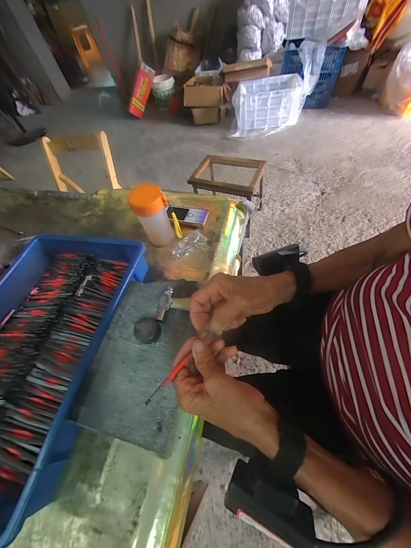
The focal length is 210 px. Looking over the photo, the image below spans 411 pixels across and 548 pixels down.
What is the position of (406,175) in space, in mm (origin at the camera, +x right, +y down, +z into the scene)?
(1229, -605, 1266)

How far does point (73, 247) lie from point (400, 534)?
1.993 ft

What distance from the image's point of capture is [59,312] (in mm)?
426

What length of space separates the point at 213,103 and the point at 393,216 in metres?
1.741

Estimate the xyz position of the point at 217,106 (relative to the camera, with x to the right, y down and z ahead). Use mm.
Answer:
(107, -1535, 1903)

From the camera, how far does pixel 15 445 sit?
0.295m

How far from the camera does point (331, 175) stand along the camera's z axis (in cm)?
138.6

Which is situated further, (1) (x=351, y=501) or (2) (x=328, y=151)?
(2) (x=328, y=151)

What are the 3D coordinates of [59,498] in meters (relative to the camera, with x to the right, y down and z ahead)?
(-0.198, 0.306, 0.282)

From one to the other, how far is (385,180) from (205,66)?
205.7 cm

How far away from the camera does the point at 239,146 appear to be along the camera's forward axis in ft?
5.744

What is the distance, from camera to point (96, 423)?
277 mm

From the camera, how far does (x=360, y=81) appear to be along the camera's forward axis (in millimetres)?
1831

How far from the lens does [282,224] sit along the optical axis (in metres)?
1.219

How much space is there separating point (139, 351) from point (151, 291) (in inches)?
4.23

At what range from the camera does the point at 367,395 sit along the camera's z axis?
224 mm

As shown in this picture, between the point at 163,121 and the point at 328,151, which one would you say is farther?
the point at 163,121

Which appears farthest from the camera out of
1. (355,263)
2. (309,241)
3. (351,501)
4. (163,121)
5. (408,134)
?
(163,121)

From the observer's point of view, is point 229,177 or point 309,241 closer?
point 309,241

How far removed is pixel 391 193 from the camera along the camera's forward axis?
1206 millimetres

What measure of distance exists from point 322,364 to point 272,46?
260.8 cm

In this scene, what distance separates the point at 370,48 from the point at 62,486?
2900mm

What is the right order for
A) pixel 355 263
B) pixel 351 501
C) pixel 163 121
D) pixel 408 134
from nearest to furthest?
pixel 351 501
pixel 355 263
pixel 408 134
pixel 163 121
